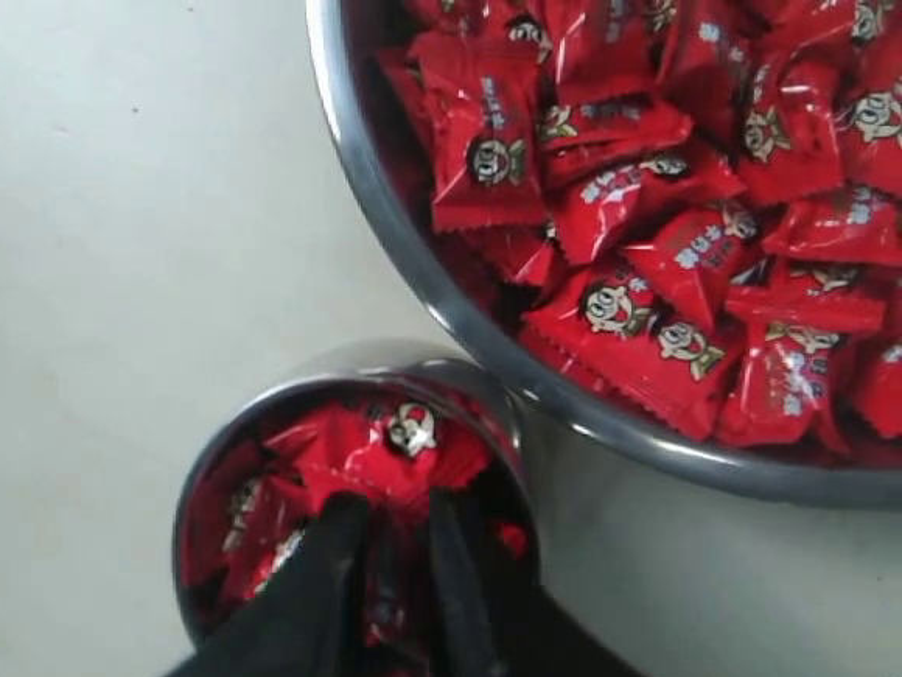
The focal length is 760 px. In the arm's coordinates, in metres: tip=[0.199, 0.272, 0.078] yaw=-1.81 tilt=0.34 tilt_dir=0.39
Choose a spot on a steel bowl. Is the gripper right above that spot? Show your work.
Steel bowl: at (370, 136)
Going straight down, the gripper lands at: (411, 520)
Offset right in the picture ≈ -0.018 m
Offset up in the picture ≈ 0.073 m
Picture right, in the arm's axes = (cos(yaw), sin(yaw)) = (cos(-1.81), sin(-1.81)) = (-0.237, -0.972)
Picture up, in the arm's axes = (-sin(yaw), cos(yaw)) = (0.972, -0.237)
Move = offset right × picture right + offset up × picture up = -0.018 × (-0.237, -0.972) + 0.073 × (0.972, -0.237) = (0.075, 0.000) m
Goal = tip + move = (0.199, 0.272) + (0.075, 0.000) = (0.274, 0.272) m
Distance to move = √(0.075² + 0.000²) = 0.075 m
Lined up (within 0.02 m)? 0.075 ≥ 0.02, so no
